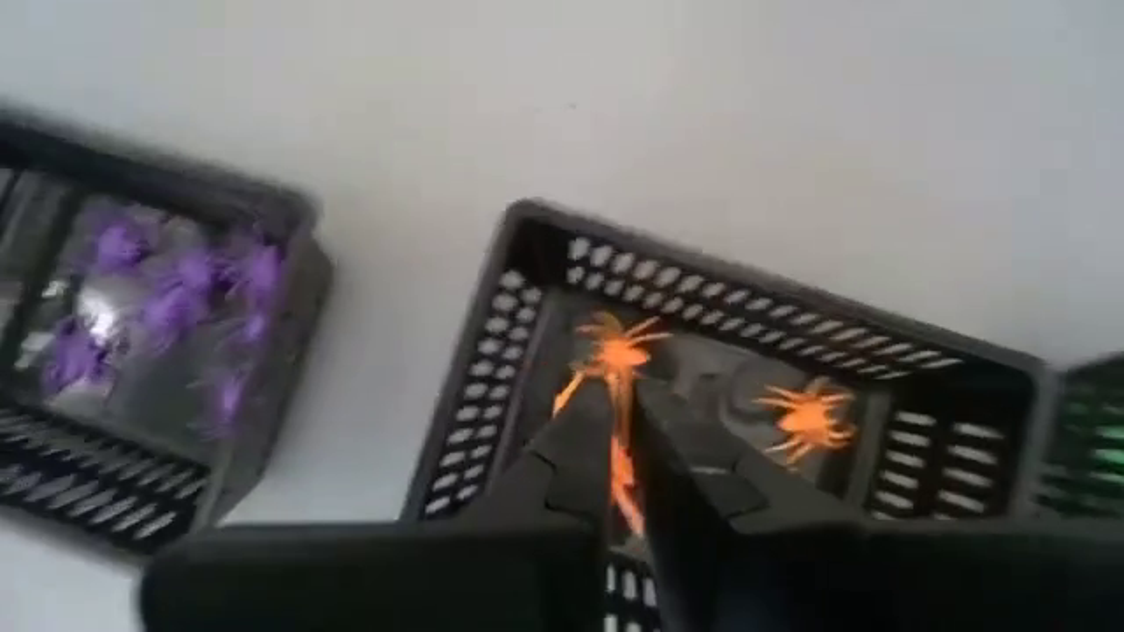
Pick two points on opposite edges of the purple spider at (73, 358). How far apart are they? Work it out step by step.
Physical size ≈ 2.3 cm
Opposite edges: (63, 321), (80, 380)
Apparent size = √((80 - 63)² + (380 - 321)²) = 61 px
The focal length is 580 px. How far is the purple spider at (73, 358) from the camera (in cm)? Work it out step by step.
Depth = focal length · physical size / apparent size = 580 · 2.3 / 61 = 21.9 cm
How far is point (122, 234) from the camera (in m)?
0.210
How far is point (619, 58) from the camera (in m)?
0.216
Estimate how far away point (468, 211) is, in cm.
21.3
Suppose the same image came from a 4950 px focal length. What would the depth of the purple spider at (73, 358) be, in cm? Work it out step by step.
Depth = focal length · physical size / apparent size = 4950 · 2.3 / 61 = 186.6 cm
